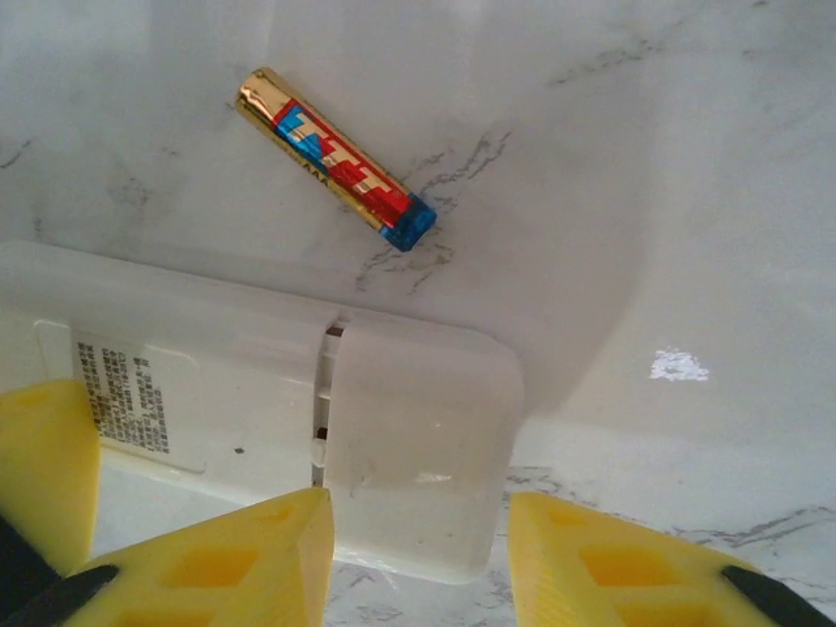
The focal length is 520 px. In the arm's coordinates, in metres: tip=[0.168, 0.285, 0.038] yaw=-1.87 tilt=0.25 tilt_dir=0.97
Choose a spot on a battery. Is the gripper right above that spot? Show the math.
Battery: pixel (268, 101)
Where the gripper would land: (434, 476)
Offset right in the picture ≈ -0.032 m
Offset up in the picture ≈ 0.071 m
Picture right, in the arm's axes = (cos(yaw), sin(yaw)) = (cos(-1.87), sin(-1.87)) = (-0.295, -0.956)
Picture up, in the arm's axes = (-sin(yaw), cos(yaw)) = (0.956, -0.295)
Move = offset right × picture right + offset up × picture up = -0.032 × (-0.295, -0.956) + 0.071 × (0.956, -0.295) = (0.077, 0.010) m
Goal = tip + move = (0.168, 0.285) + (0.077, 0.010) = (0.245, 0.295) m
Length of the move = √(0.077² + 0.010²) = 0.078 m
Lined up (within 0.02 m)? 0.078 ≥ 0.02, so no
